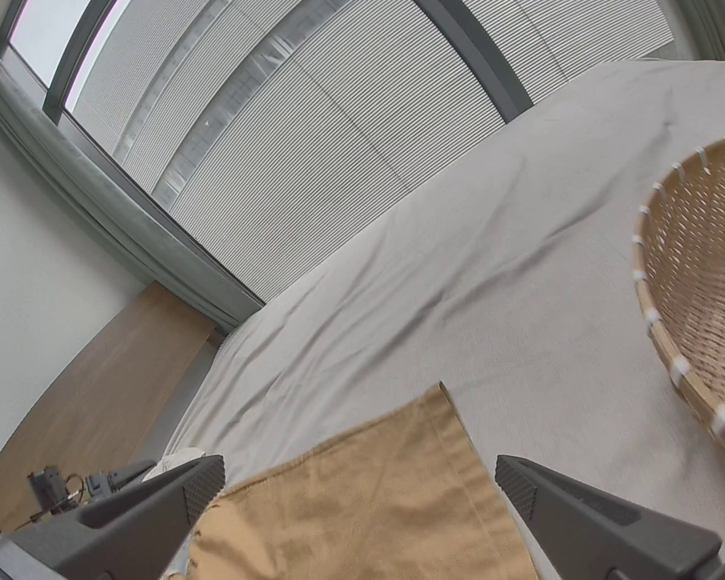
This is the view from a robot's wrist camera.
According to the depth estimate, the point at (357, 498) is 24.5 centimeters from the camera.
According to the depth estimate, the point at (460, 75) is 90.6 centimeters from the camera.
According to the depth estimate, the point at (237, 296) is 131.1 centimeters from the camera.
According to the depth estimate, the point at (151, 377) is 97.0 centimeters from the camera.
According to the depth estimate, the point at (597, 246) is 26.3 centimeters from the camera.
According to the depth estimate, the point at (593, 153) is 37.8 centimeters from the camera.
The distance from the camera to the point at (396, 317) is 44.4 centimeters.
